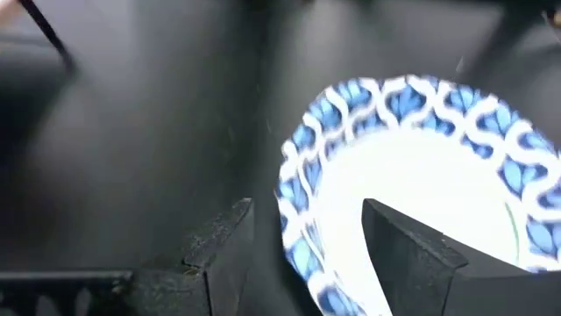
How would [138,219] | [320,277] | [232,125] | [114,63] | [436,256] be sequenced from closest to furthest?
[436,256] < [320,277] < [138,219] < [232,125] < [114,63]

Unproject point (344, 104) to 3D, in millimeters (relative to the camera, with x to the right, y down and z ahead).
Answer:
(40, -37, 188)

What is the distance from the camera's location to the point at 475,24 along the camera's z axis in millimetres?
310

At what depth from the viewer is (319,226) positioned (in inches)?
6.96

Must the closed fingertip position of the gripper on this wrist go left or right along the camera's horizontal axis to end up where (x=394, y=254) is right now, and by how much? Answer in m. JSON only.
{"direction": "right", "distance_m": 0.021}

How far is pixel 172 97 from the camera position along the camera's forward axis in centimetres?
23.4

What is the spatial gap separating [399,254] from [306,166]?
0.316 feet

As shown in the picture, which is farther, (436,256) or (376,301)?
(376,301)

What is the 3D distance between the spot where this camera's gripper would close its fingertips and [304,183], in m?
0.058

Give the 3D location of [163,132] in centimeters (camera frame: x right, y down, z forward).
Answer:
(-9.1, -2.1, 21.5)

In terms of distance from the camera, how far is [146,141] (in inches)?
8.26

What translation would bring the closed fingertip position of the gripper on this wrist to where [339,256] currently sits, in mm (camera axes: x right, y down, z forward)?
(24, 38, 61)

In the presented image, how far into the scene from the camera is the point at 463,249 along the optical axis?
66mm

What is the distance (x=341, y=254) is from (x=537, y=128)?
209 mm

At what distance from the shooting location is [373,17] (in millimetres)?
306

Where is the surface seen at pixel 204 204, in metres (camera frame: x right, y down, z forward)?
(-0.052, 0.029, 0.188)

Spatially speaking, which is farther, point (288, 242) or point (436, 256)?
point (288, 242)

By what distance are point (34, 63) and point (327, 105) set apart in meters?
0.258

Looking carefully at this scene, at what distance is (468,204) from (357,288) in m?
0.099

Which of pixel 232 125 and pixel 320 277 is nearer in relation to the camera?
pixel 320 277

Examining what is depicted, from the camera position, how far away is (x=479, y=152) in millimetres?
197

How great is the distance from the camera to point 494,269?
56 mm

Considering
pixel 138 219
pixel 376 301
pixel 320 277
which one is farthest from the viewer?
pixel 138 219

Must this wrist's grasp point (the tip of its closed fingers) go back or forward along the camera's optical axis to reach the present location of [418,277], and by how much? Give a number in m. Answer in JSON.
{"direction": "back", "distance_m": 0.041}

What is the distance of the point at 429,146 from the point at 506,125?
4.7 cm

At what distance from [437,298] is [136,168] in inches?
7.68

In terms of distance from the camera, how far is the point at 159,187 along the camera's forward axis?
193mm
